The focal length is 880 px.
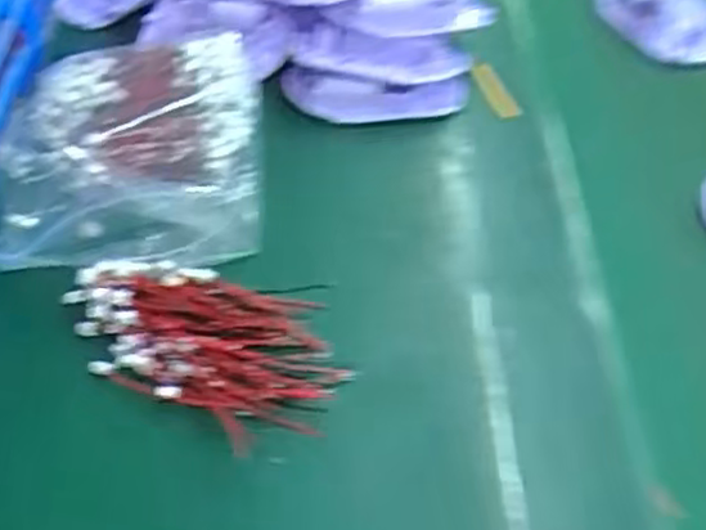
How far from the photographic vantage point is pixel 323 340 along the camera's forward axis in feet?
1.293

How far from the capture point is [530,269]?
43.5 centimetres

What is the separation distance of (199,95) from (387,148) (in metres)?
0.107

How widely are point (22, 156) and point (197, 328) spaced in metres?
0.126

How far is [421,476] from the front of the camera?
1.158 ft

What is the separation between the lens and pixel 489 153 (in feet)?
1.638

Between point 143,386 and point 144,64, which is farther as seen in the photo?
point 144,64

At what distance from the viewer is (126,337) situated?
1.255 ft

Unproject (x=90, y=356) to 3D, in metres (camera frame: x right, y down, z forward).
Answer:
(-0.117, 0.042, 0.381)

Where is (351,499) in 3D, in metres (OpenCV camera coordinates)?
(-0.002, 0.089, 0.344)

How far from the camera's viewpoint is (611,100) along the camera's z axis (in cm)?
56.8

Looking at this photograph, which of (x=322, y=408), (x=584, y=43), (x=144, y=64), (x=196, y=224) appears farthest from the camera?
(x=584, y=43)

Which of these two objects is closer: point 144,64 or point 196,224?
point 196,224

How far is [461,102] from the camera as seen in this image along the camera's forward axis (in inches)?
20.26

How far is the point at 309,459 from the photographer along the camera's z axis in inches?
13.95

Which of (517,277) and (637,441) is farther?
(517,277)

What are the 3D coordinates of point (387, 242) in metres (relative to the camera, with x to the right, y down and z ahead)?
(0.014, -0.011, 0.437)

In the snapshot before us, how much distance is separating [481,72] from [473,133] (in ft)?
0.125

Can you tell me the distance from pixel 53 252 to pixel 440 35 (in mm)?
256

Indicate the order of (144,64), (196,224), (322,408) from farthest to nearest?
(144,64), (196,224), (322,408)

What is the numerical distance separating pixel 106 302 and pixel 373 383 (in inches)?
4.83

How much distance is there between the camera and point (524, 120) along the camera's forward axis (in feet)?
1.698

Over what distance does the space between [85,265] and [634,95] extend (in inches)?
13.42
